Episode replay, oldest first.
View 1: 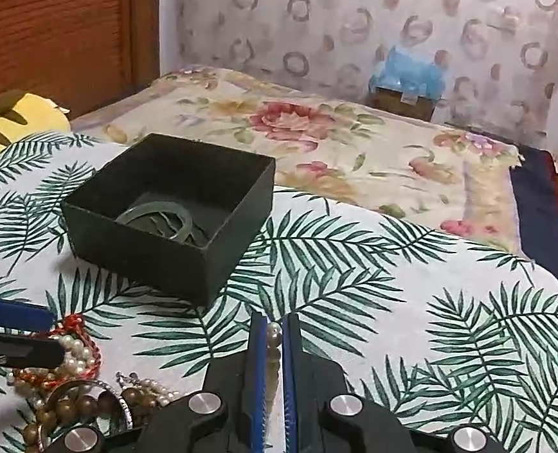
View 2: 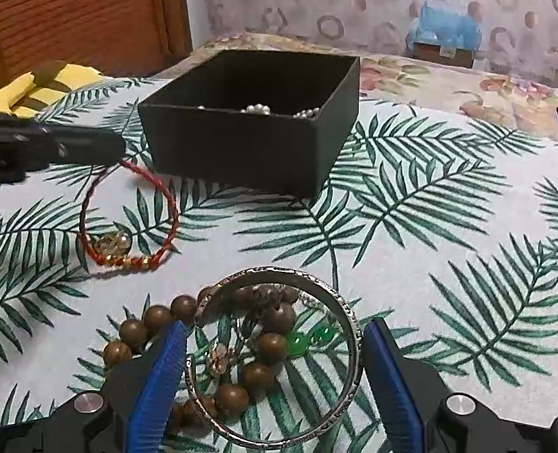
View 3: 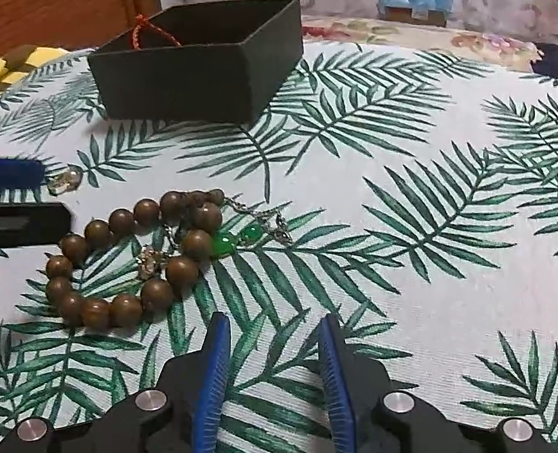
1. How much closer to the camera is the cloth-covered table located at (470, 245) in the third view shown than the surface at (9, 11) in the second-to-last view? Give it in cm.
54.5cm
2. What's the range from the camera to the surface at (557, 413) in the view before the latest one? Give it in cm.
~12.9cm
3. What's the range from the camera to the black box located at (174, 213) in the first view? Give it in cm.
~34.6cm
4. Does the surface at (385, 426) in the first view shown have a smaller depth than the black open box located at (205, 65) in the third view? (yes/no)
yes
